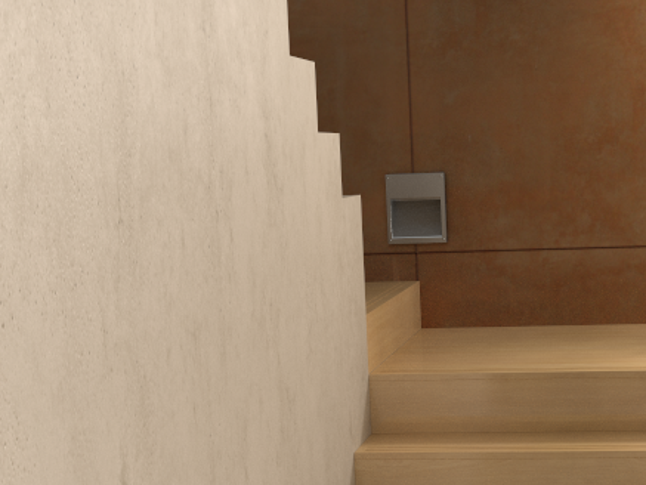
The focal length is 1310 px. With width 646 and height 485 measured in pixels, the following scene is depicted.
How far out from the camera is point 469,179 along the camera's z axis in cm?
483

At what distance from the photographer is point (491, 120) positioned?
4.79 metres

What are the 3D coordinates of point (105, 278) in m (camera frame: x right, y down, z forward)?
(-0.33, 0.06, 2.05)

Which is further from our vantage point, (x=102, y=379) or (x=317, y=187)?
(x=317, y=187)

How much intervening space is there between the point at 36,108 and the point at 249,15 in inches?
42.1

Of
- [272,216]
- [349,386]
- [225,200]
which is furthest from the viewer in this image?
[349,386]

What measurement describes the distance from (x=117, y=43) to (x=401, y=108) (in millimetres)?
2815

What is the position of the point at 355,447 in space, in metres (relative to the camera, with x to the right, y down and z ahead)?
(0.09, 0.58, 3.73)

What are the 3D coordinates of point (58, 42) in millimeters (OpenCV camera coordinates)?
(-372, -284, 1913)

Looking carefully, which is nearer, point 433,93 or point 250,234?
point 250,234

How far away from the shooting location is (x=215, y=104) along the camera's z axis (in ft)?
8.50

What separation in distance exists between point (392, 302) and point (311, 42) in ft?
3.74

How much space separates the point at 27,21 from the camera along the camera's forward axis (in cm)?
182

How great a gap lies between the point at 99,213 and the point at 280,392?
3.45 feet

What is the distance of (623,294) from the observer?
4725mm

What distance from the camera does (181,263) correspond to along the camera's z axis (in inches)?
93.5

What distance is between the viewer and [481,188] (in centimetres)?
482

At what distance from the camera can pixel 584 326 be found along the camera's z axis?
4746 mm

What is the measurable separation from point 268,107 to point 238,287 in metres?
0.47

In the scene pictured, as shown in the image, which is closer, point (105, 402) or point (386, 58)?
point (105, 402)

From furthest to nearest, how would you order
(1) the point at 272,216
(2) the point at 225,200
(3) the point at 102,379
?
(1) the point at 272,216, (2) the point at 225,200, (3) the point at 102,379

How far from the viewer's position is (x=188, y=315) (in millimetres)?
2404

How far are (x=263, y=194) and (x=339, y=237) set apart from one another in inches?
28.9
